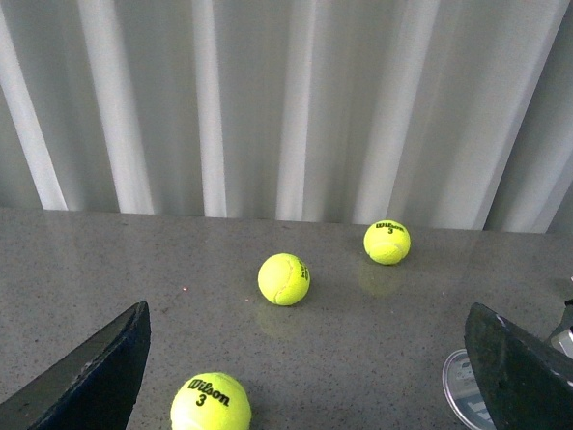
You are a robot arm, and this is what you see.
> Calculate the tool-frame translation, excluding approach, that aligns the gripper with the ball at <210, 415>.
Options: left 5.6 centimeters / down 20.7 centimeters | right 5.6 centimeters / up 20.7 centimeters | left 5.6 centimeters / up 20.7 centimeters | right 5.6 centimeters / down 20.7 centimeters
left 5.6 centimeters / down 20.7 centimeters
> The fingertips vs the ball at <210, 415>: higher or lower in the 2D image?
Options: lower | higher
higher
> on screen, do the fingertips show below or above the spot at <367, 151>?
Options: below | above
below
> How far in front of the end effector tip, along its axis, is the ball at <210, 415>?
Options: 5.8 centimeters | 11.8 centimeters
11.8 centimeters
